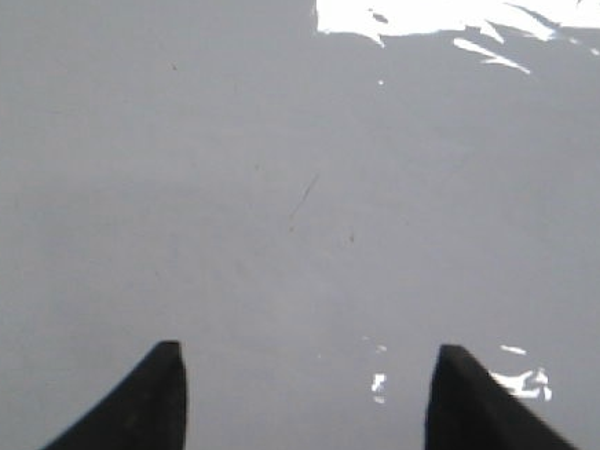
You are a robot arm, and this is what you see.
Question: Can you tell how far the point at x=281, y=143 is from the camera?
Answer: 21 cm.

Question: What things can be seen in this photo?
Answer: There is a plain grey surface with a few small dark marks and bright white patches, and two black gripper fingers at the bottom.

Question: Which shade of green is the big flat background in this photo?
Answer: It isn't green; the flat background is grey.

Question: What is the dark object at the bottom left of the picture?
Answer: It is one of the gripper's black fingers.

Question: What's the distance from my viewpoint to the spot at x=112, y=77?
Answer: 21 cm.

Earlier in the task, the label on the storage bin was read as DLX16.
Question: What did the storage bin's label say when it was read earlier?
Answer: The storage bin's label said DLX16.

